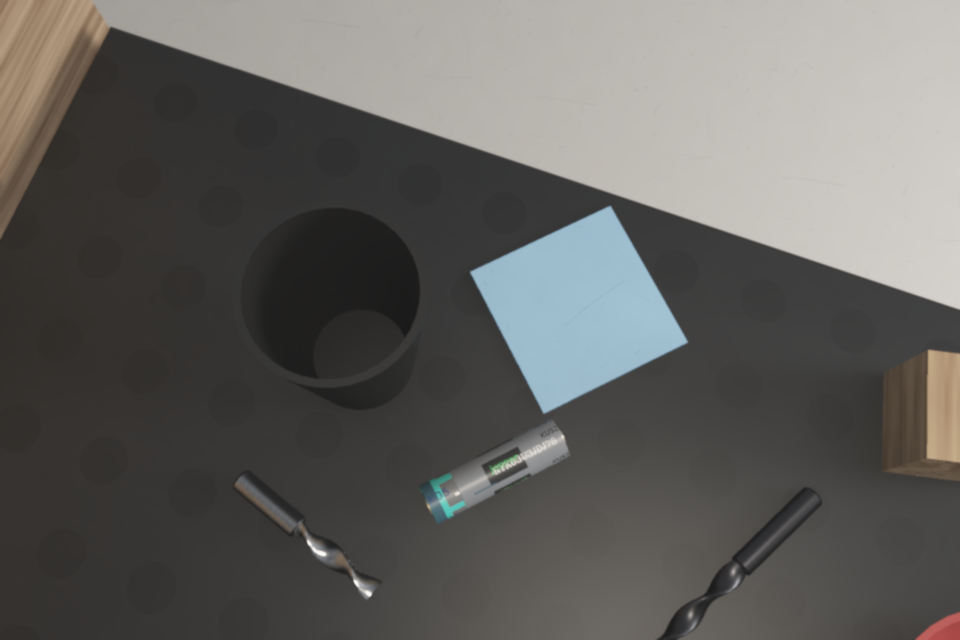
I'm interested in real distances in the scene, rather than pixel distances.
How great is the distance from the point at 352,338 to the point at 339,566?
10.1cm

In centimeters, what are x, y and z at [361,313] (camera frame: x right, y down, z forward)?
(-5.5, -0.3, 45.4)

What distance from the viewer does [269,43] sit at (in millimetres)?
1468

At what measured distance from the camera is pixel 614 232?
46.7 cm

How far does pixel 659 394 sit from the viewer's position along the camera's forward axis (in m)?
0.45

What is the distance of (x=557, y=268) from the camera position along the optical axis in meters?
0.46

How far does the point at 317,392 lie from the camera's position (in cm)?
37.2

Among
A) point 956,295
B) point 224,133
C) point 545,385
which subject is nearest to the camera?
point 545,385

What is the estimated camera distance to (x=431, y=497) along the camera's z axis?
418mm

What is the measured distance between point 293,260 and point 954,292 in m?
1.23

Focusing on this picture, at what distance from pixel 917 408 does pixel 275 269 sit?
0.885 ft

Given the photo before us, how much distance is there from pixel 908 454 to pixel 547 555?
159mm

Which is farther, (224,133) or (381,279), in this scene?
(224,133)

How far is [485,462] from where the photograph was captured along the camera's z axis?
1.388 ft

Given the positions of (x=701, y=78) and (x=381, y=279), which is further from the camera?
(x=701, y=78)

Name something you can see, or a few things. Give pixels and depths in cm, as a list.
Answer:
- battery (494, 470): 42.1 cm
- tile (577, 309): 45.7 cm

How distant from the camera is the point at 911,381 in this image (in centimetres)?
42.1

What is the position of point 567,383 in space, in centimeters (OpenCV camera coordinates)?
(4.0, 2.9, 44.8)
